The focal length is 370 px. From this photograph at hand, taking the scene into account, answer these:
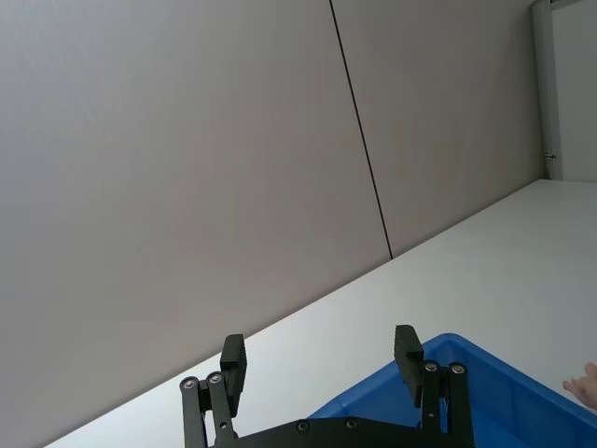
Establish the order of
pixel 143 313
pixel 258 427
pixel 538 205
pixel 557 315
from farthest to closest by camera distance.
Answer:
pixel 538 205 > pixel 143 313 > pixel 557 315 > pixel 258 427

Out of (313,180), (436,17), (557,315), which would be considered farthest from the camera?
(436,17)

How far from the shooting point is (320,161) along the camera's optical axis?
0.57 metres

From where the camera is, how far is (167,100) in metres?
0.46

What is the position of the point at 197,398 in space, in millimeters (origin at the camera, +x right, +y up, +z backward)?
(-42, -73, -149)

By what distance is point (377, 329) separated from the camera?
488mm

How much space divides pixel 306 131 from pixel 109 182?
280 mm

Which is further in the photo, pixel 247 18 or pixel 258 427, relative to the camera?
pixel 247 18

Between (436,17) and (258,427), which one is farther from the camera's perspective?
(436,17)

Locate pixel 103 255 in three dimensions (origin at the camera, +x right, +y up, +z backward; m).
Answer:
(-0.246, -0.046, -0.456)

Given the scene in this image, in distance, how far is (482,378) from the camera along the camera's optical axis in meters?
0.31

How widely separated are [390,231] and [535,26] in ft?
1.61

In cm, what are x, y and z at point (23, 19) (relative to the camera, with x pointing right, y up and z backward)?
(-29.5, 21.3, -38.9)

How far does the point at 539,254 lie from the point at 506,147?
29.7 cm

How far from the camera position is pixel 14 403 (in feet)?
1.43

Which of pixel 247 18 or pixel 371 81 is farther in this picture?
pixel 371 81

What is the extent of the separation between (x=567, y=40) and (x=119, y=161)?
2.550 feet

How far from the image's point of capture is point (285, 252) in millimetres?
571

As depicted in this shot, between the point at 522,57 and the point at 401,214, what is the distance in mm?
413

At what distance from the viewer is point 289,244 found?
1.877ft

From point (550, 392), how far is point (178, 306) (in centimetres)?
42.7

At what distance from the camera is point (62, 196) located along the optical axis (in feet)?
1.40

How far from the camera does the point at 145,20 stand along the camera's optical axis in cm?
43.8
